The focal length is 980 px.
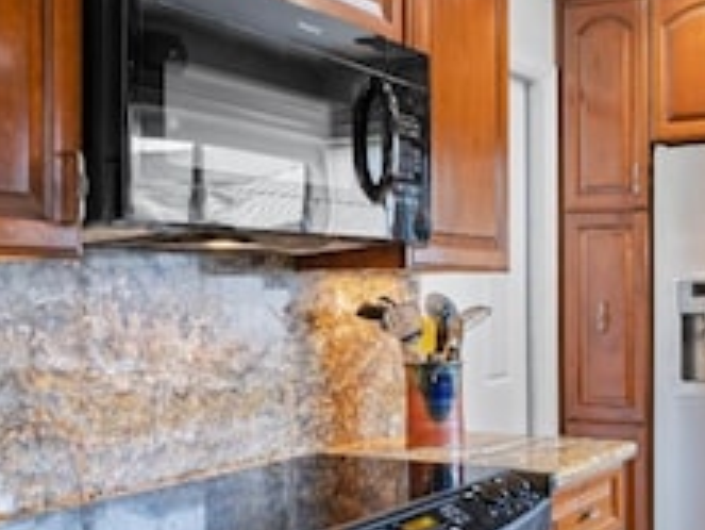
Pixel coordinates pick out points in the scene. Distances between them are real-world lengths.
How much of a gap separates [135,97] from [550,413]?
7.65ft

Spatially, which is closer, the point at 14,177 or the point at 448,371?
the point at 14,177

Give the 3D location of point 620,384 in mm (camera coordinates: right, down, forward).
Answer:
(922, 416, 3286)

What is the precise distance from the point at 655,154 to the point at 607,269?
433 mm

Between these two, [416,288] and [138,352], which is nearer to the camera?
[138,352]

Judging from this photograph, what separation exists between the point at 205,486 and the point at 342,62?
844 millimetres

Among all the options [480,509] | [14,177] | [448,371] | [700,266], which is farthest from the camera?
[700,266]

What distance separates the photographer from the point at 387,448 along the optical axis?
2348 mm

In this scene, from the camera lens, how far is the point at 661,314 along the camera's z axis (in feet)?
10.3

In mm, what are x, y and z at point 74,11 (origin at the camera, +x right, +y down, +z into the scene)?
(-374, -359, 1537)

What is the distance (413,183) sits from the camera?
2.06 m

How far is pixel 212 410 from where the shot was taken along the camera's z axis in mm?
2155

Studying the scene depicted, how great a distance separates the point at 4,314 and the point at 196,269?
42cm

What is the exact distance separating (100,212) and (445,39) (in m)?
1.02

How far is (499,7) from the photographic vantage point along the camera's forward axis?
2454 mm

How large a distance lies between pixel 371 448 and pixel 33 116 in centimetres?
118

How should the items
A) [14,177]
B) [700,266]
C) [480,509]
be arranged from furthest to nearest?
[700,266] > [480,509] > [14,177]

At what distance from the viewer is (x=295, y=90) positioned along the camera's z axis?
180cm

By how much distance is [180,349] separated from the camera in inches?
82.5

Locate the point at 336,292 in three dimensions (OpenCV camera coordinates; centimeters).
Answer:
(-2, 7, 246)

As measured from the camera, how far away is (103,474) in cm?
195

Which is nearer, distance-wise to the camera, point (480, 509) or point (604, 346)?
point (480, 509)

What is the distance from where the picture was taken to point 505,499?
1.83 metres
